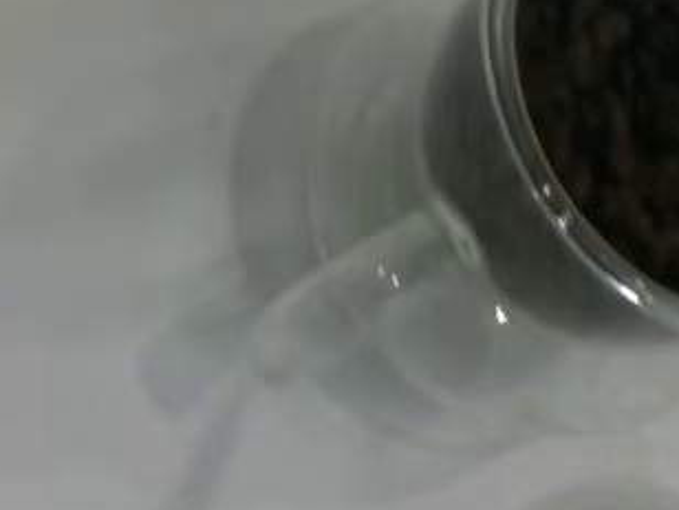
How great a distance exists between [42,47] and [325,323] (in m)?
0.078

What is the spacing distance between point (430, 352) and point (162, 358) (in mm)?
60

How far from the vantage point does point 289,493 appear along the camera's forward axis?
0.858ft

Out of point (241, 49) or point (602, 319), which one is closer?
point (602, 319)

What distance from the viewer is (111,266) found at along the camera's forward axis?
0.259 m

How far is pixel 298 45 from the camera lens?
29.3 cm

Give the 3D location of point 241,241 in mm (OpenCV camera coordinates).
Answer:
(-20, -3, 273)

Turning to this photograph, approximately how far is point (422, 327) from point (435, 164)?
0.177 ft

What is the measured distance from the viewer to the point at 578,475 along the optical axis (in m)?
0.294

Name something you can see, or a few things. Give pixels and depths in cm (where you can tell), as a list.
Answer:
- beans (638, 111): 23.1 cm
- cup (428, 224)

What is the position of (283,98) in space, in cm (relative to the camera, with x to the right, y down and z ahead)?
(-1.2, -3.3, 28.7)

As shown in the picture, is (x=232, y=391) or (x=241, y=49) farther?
(x=241, y=49)

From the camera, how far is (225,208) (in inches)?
10.76

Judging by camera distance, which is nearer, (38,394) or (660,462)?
(38,394)

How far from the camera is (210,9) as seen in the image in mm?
286

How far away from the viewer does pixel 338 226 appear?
0.284 m

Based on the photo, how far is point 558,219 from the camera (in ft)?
0.696
